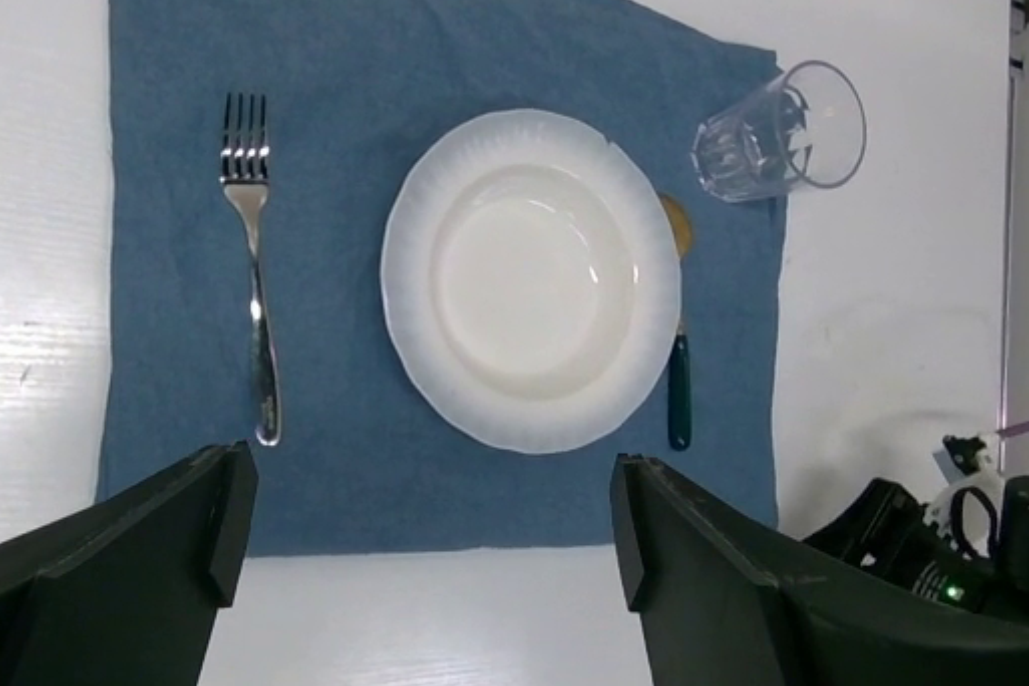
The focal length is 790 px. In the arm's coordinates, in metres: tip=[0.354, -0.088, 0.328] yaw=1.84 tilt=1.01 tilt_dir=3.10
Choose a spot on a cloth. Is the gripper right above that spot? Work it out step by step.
Cloth: at (386, 27)
Where the gripper would land: (200, 436)
Error right in the image ≈ 0.096 m
Error up in the image ≈ 0.241 m
Image right, in the arm's axes = (cos(yaw), sin(yaw)) = (cos(1.84), sin(1.84)) = (-0.266, 0.964)
Image up, in the arm's axes = (-sin(yaw), cos(yaw)) = (-0.964, -0.266)
Move = error right × image right + error up × image up = 0.096 × (-0.266, 0.964) + 0.241 × (-0.964, -0.266) = (-0.258, 0.028) m
Goal = tip + move = (0.354, -0.088) + (-0.258, 0.028) = (0.096, -0.060) m
Length of the move = √((-0.258)² + 0.028²) = 0.260 m
Lined up (within 0.02 m)? 0.260 ≥ 0.02, so no
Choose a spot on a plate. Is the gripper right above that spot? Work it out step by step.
Plate: at (528, 267)
Where the gripper would land: (200, 436)
Error right in the image ≈ 0.198 m
Error up in the image ≈ 0.108 m
Image right, in the arm's axes = (cos(yaw), sin(yaw)) = (cos(1.84), sin(1.84)) = (-0.266, 0.964)
Image up, in the arm's axes = (-sin(yaw), cos(yaw)) = (-0.964, -0.266)
Move = error right × image right + error up × image up = 0.198 × (-0.266, 0.964) + 0.108 × (-0.964, -0.266) = (-0.157, 0.162) m
Goal = tip + move = (0.354, -0.088) + (-0.157, 0.162) = (0.197, 0.074) m
Length of the move = √((-0.157)² + 0.162²) = 0.226 m
Lined up (within 0.02 m)? 0.226 ≥ 0.02, so no
